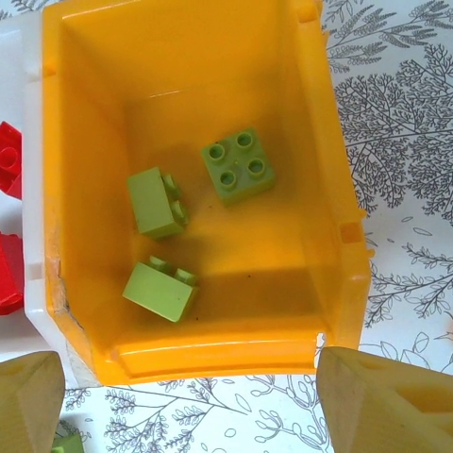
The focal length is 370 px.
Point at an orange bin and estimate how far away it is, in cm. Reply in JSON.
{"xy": [150, 79], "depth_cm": 21.5}
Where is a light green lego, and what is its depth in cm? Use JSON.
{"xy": [241, 170], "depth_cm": 19.6}
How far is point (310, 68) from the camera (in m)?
0.141
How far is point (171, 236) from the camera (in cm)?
21.8
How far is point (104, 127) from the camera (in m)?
0.202
